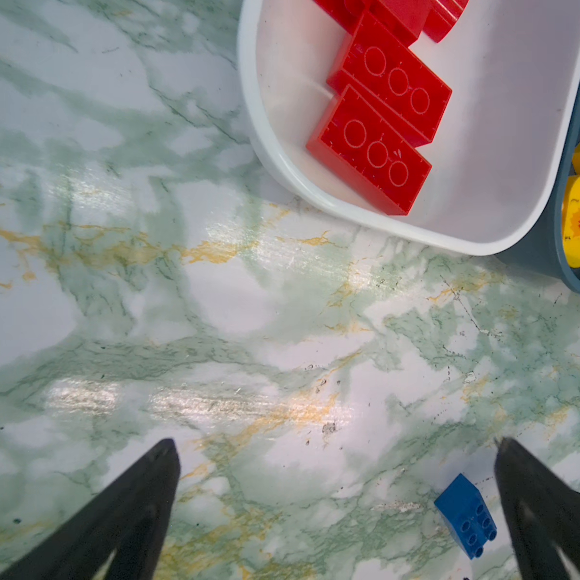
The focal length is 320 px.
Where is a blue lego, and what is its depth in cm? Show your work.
Position in the image: (466, 522)
Opposite edges: (451, 526), (486, 505)
Size in the image = sqrt((486 - 451)^2 + (526 - 505)^2) = 41 px
Physical size ≈ 3.2 cm
Distance = focal length * physical size / size in the image = 320 * 3.2 / 41 = 25.0 cm
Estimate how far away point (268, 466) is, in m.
0.198
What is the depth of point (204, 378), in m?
0.176
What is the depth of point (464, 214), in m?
0.201
